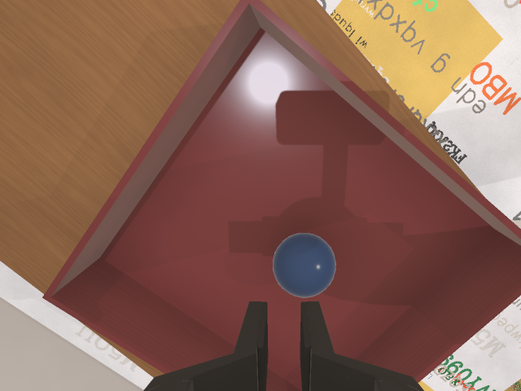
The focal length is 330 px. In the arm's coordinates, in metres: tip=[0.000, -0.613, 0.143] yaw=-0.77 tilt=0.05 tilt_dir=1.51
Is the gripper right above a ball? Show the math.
Ball: pixel (304, 265)
Spot straight below the gripper: (289, 208)
Offset right in the image ≈ 0.010 m
Offset up in the image ≈ -0.023 m
Image right, in the arm's axes = (cos(yaw), sin(yaw)) = (cos(-0.77), sin(-0.77)) = (0.718, -0.696)
Image up, in the arm's axes = (-sin(yaw), cos(yaw)) = (0.696, 0.718)
Move = offset right × image right + offset up × image up = 0.010 × (0.718, -0.696) + (-0.023) × (0.696, 0.718) = (-0.009, -0.023) m
Goal = tip + move = (0.000, -0.613) + (-0.009, -0.023) = (-0.009, -0.636) m
Length of the move = √((-0.009)² + (-0.023)²) = 0.025 m
Lined up (within 0.02 m)? 0.025 ≥ 0.02, so no
